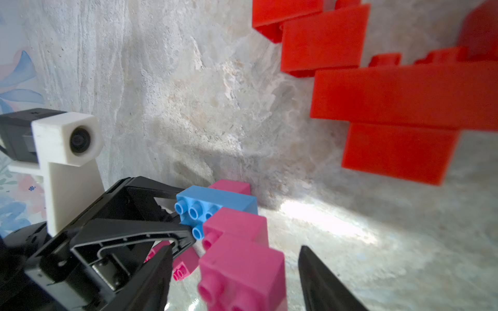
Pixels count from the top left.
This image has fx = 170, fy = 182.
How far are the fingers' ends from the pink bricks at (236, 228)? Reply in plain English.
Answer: approx 0.014m
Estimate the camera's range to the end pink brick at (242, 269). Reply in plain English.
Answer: Estimated at 0.073m.
